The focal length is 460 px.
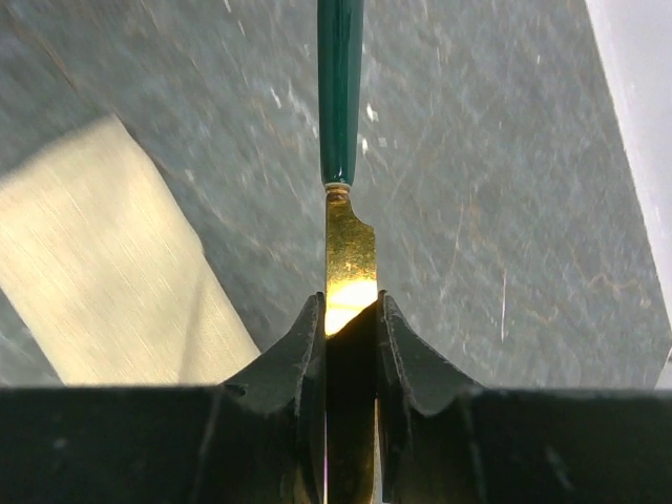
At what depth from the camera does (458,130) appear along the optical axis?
0.386 meters

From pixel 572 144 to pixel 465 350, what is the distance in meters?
0.271

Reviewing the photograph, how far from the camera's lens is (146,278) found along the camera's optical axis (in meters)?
0.228

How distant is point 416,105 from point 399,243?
4.34 inches

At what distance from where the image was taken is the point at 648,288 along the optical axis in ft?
2.080

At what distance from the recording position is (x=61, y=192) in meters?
0.201

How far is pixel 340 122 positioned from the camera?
0.139m

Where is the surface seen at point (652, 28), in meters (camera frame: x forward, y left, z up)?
(0.492, -0.359, 0.253)

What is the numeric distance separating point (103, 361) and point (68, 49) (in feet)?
0.499

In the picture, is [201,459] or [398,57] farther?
[398,57]

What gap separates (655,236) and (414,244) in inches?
19.08

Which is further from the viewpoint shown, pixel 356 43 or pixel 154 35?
pixel 154 35

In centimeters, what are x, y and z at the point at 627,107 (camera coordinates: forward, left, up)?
(55.6, -37.2, 18.4)

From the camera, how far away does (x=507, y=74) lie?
42.1cm

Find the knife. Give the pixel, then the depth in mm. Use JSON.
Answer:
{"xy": [340, 126], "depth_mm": 139}

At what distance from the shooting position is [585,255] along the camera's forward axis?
52.3 centimetres

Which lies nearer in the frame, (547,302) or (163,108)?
(163,108)

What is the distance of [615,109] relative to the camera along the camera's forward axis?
0.548 meters
